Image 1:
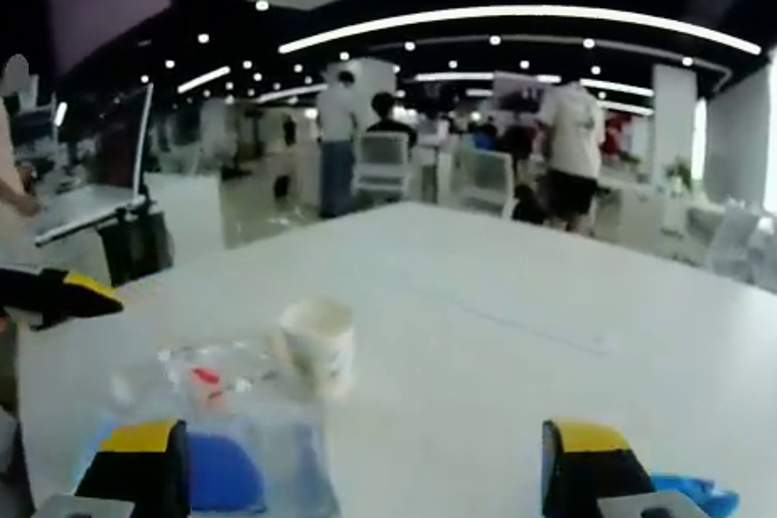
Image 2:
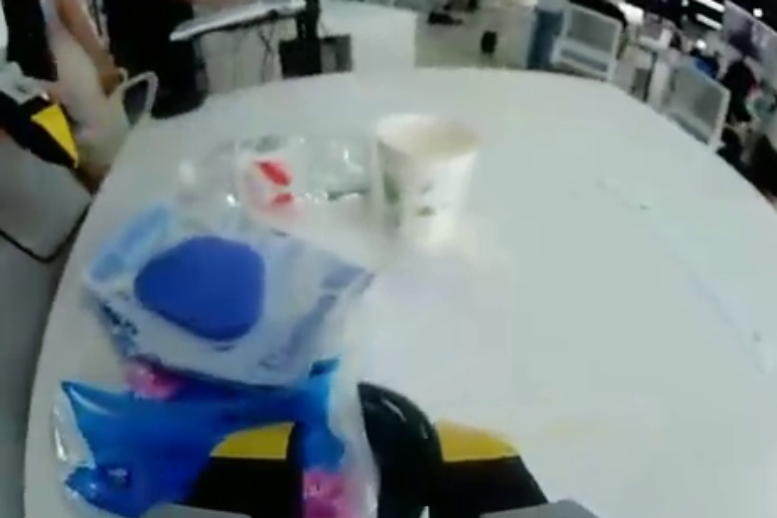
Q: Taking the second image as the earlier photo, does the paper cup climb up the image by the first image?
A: no
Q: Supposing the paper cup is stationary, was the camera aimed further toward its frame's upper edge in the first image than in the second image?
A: yes
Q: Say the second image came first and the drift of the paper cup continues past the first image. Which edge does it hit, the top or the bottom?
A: the bottom
